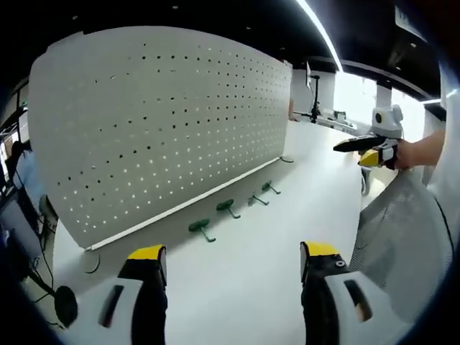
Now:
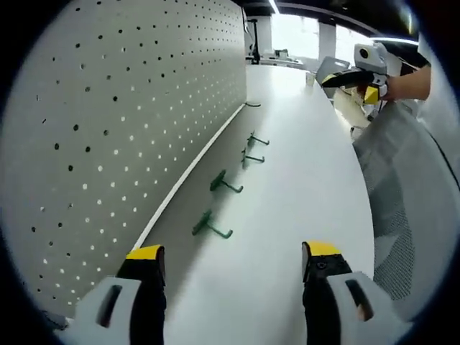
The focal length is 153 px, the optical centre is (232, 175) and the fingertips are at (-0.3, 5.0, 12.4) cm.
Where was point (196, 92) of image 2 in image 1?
[232, 138]
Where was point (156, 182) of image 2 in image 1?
[171, 193]
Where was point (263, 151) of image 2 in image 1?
[271, 197]
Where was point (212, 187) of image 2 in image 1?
[218, 208]
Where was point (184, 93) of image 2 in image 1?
[221, 136]
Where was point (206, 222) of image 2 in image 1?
[201, 227]
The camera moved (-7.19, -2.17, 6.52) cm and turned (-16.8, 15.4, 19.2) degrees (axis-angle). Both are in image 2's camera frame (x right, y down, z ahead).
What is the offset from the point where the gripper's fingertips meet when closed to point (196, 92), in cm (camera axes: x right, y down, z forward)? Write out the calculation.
In image 1: (232, 138)
Lens distortion: too large to triangulate
Depth ≈ 23.6 cm
Right of the camera ≈ -6.3 cm
Down from the camera ≈ -14.8 cm
From the fingertips = (right, down, depth) - fingertips = (-6.3, -14.8, 23.6) - (-0.3, 5.0, 12.4) = (-6.0, -19.8, 11.2) cm
Would the fingertips close on that exact spot? no
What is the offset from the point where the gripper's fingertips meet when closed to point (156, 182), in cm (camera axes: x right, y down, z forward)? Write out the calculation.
In image 1: (171, 193)
Lens distortion: too large to triangulate
Depth ≈ 20.4 cm
Right of the camera ≈ -11.1 cm
Down from the camera ≈ 1.0 cm
From the fingertips = (right, down, depth) - fingertips = (-11.1, 1.0, 20.4) - (-0.3, 5.0, 12.4) = (-10.8, -4.0, 8.0) cm
Would the fingertips close on that exact spot? no
